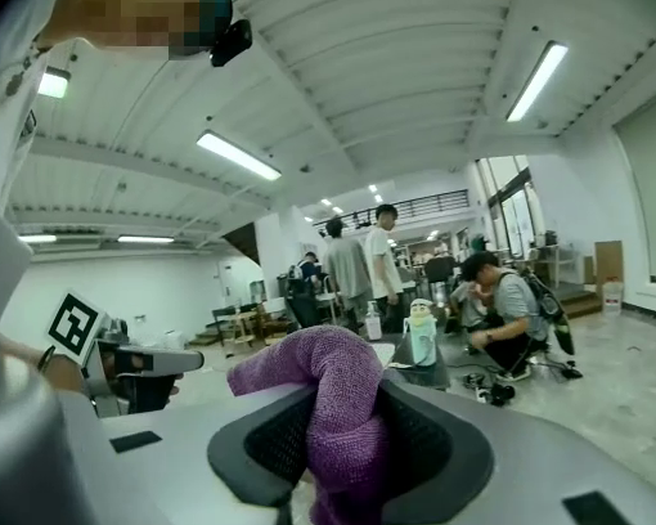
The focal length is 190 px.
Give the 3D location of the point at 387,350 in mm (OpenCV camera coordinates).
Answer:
(254, 377, 757)

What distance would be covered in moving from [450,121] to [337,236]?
2.127 metres

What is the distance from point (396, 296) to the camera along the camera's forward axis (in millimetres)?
1506

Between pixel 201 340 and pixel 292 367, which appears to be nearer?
pixel 292 367

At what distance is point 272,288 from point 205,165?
105.74 inches

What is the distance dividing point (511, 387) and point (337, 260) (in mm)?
2050

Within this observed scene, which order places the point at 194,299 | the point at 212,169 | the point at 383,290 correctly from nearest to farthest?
the point at 383,290
the point at 212,169
the point at 194,299

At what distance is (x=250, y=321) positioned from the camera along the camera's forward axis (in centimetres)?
382.0

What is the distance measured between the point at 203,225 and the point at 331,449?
5163 mm

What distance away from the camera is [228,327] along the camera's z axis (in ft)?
13.978

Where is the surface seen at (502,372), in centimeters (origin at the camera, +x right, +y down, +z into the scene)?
(146.6, 90.1, 110.9)

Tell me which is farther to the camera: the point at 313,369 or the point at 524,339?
the point at 524,339

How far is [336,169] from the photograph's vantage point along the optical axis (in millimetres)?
3211

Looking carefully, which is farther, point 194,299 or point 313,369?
point 194,299

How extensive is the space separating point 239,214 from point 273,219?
84.9 cm

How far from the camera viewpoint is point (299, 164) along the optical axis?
115.21 inches

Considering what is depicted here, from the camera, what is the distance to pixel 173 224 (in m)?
3.564

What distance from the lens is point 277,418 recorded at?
0.064 m

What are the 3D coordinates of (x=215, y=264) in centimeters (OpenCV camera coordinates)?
(-335.3, 0.0, 551.4)

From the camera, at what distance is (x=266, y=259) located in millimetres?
4226

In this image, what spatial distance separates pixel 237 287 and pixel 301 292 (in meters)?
4.332

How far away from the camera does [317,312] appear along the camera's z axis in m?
1.567

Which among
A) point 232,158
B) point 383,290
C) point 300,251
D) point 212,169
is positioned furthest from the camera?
point 300,251
